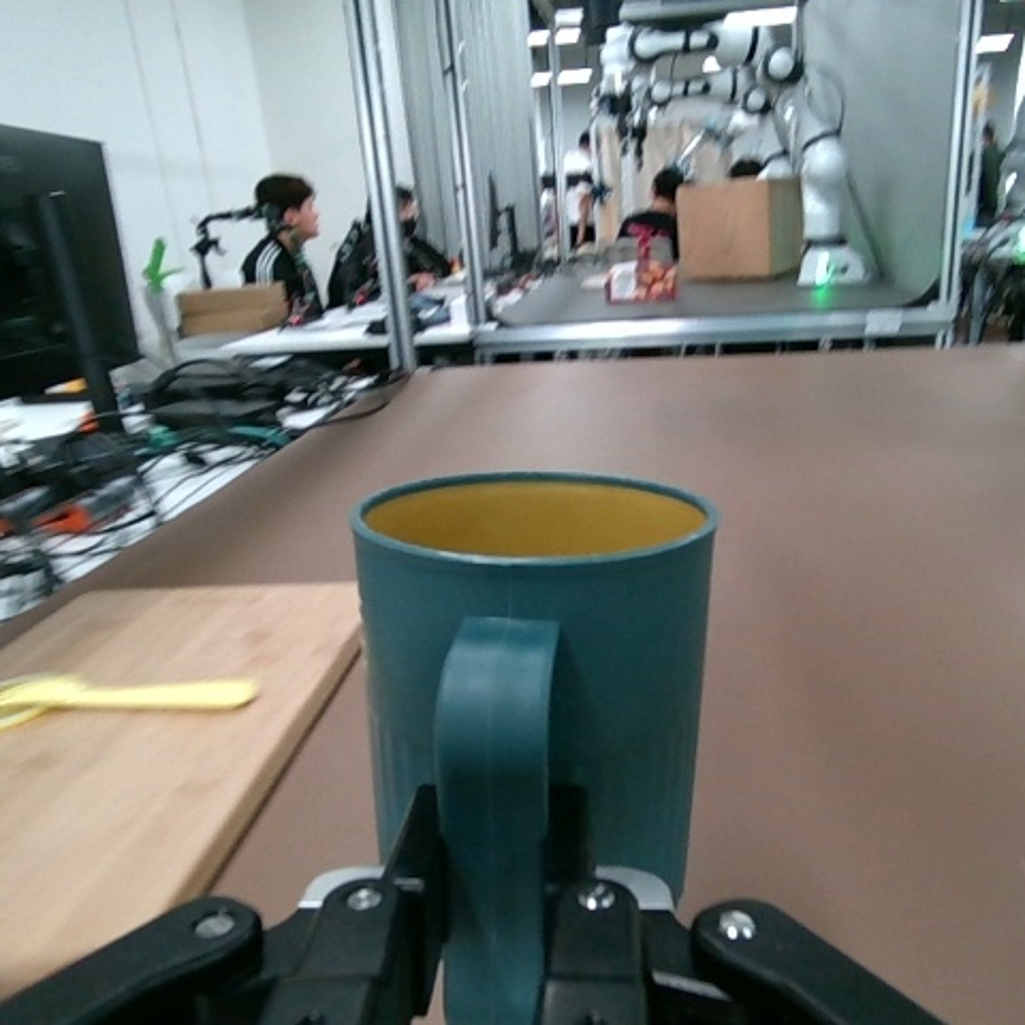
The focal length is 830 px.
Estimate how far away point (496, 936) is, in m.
0.141
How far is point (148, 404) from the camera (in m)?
1.205
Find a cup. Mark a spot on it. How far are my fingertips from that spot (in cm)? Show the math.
Where the fingertips would meet: at (499, 834), depth ≈ 16.4 cm
Cup: at (532, 603), depth ≈ 14.7 cm
Ahead = object depth - fingertip depth = 14.7 - 16.4 = -1.7 cm
Right of the fingertips ≈ 0.7 cm
Down from the fingertips ≈ -4.8 cm
Straight-line distance = sqrt(ahead^2 + right^2 + down^2) = sqrt((-1.7)^2 + 0.7^2 + (-4.8)^2) = 5.1 cm
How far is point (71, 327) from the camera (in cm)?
100.5
